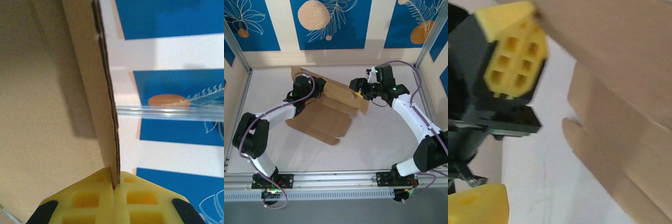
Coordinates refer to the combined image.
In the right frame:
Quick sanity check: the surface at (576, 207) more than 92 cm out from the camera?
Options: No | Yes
No
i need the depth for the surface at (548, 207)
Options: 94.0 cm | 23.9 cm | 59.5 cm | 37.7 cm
59.5 cm
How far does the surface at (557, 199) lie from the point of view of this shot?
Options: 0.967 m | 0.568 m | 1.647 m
0.568 m
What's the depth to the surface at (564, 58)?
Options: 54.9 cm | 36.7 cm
54.9 cm
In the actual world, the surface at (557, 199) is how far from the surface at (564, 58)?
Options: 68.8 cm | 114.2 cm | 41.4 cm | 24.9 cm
24.9 cm
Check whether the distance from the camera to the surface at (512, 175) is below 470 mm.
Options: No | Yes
No
